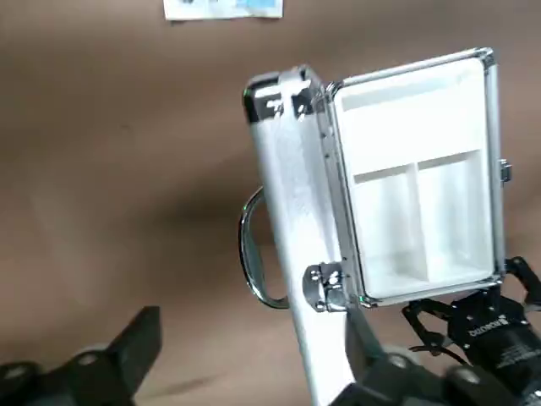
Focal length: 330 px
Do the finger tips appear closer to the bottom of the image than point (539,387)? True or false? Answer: false
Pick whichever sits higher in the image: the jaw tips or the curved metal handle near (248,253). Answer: the curved metal handle near (248,253)
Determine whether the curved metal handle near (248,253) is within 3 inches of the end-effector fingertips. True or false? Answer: false
